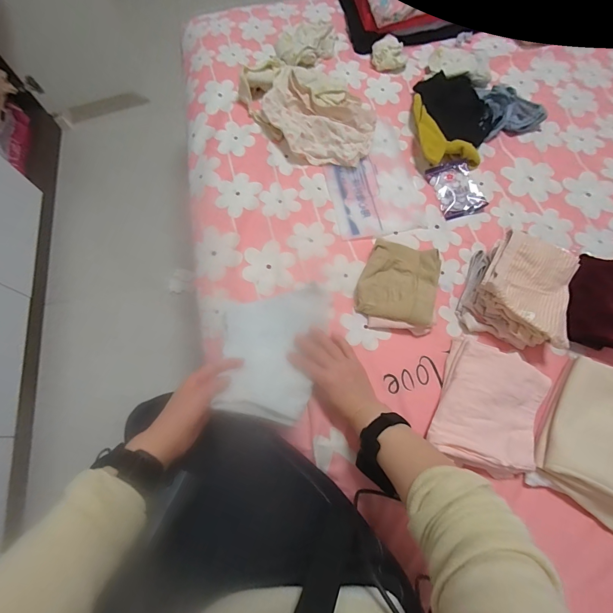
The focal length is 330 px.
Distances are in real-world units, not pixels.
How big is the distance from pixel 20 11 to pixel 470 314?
4.763ft

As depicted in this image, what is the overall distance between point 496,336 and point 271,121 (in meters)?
0.541

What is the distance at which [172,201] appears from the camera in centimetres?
111.0

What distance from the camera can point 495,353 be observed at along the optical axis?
490 mm

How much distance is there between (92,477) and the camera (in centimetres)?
29.6

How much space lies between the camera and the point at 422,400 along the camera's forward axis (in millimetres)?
497

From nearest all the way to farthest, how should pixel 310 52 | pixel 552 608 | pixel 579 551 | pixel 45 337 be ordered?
pixel 552 608, pixel 579 551, pixel 310 52, pixel 45 337

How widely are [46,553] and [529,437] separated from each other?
1.776 feet

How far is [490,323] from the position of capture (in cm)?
51.9

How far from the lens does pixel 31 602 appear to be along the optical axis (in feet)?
0.766

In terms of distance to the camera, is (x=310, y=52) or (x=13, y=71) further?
(x=13, y=71)

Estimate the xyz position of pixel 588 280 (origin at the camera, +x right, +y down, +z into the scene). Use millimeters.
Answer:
(430, -40, 506)

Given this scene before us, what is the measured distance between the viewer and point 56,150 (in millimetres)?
1244

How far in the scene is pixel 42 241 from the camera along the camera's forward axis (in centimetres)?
107.1

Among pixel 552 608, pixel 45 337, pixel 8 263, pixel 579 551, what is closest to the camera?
pixel 552 608

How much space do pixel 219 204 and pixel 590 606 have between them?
787mm

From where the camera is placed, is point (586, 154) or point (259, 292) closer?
point (259, 292)

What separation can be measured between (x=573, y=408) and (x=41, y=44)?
65.46 inches

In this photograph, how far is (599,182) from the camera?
60.0 cm

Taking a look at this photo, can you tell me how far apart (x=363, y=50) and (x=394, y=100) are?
0.157 metres

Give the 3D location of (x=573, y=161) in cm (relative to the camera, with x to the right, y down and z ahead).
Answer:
(49.7, -27.1, 61.7)

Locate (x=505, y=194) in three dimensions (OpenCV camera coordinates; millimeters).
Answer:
(359, -202, 597)

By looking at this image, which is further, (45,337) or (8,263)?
(45,337)
